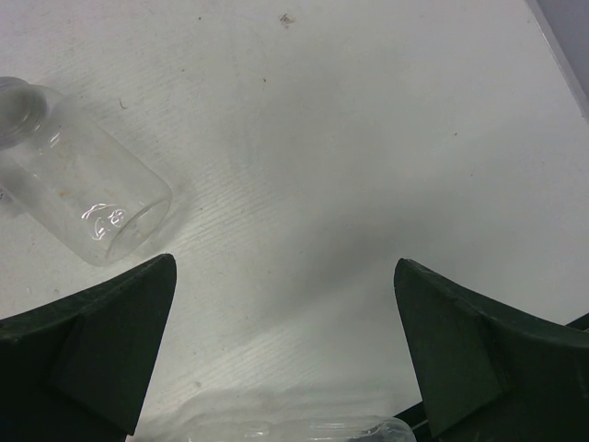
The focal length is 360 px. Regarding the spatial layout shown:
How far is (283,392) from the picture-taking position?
27.6 cm

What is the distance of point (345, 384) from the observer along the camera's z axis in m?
0.277

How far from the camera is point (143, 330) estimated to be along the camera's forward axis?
4.61 inches

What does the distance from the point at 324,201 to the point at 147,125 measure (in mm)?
147

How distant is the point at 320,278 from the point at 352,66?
0.544 ft

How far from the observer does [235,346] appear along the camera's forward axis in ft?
0.905

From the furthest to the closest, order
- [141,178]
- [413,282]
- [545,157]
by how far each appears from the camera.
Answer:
[545,157] > [141,178] > [413,282]

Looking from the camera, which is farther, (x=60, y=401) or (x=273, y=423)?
(x=273, y=423)

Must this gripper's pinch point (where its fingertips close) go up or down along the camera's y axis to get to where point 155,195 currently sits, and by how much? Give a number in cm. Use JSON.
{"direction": "up", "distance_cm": 3.6}

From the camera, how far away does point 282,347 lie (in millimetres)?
277

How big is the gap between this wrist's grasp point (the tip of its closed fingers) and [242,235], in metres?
0.133

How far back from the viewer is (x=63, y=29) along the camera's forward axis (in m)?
0.275

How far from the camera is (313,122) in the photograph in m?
0.279

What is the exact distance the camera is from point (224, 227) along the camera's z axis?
0.277 meters

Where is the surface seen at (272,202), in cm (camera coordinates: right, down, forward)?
(-1.5, -1.3, 27.8)

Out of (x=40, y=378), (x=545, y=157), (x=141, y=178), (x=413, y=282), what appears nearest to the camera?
(x=40, y=378)

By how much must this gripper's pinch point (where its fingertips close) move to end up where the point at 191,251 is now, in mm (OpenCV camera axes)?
(-74, 6, 127)

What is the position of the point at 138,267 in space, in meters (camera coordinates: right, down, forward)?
(-0.054, 0.017, 0.126)

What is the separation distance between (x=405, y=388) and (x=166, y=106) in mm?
285

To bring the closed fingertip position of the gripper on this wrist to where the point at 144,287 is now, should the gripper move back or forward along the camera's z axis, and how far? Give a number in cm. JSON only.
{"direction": "back", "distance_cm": 3.1}

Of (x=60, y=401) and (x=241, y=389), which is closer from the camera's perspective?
(x=60, y=401)

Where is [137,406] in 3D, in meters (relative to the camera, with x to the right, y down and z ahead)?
(-0.049, 0.059, 0.114)

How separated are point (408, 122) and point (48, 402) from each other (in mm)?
276

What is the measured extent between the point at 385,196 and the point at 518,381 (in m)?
0.219

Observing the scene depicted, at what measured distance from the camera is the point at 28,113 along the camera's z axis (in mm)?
247

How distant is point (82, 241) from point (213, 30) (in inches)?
7.20

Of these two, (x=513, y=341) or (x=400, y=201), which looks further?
(x=400, y=201)
